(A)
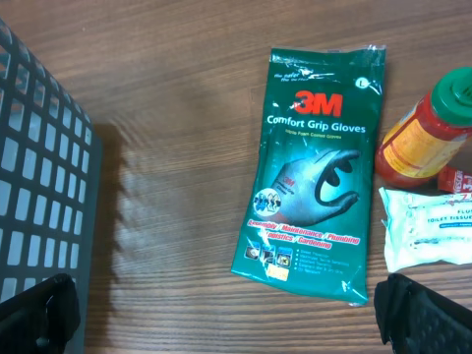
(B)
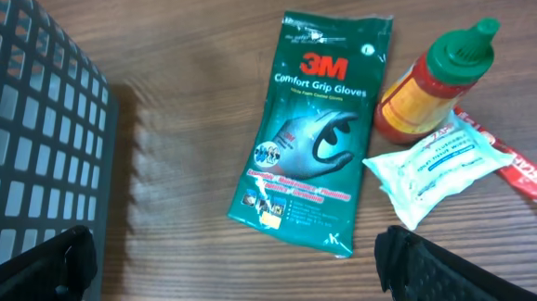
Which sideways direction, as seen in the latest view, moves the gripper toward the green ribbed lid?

right

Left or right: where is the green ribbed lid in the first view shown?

right

